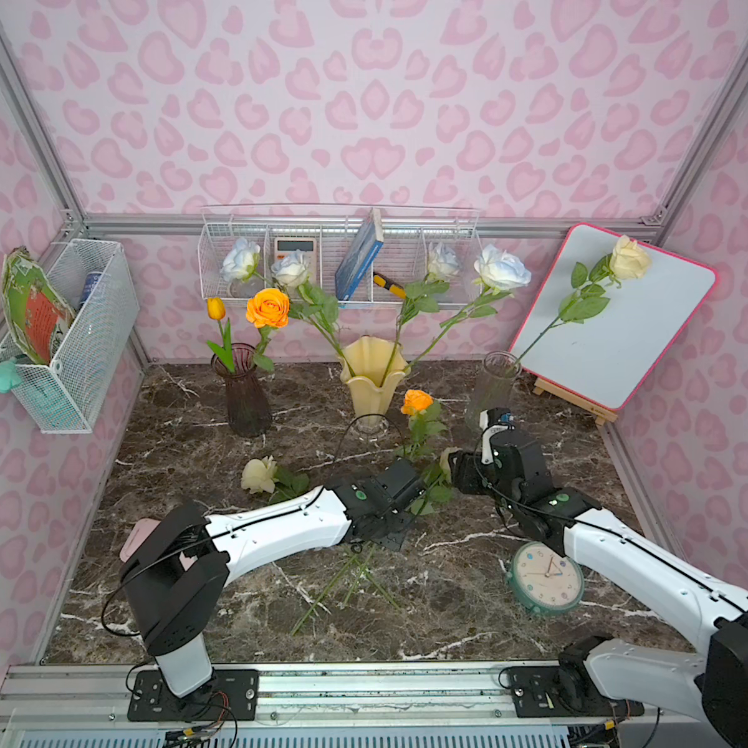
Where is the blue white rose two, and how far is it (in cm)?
(442, 262), 83.8 cm
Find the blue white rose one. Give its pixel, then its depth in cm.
(240, 263), 80.5 cm
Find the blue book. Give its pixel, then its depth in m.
(363, 250), 0.894 m
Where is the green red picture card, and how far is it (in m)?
(33, 308), 0.762 m
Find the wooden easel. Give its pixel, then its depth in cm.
(599, 414), 108.1 cm
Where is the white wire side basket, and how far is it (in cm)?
(66, 395), 74.5 cm
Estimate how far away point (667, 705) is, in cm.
52.9
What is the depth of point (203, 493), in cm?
99.1
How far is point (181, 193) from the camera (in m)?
0.936
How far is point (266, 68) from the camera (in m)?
0.786
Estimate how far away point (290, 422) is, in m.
1.110
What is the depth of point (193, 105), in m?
0.823
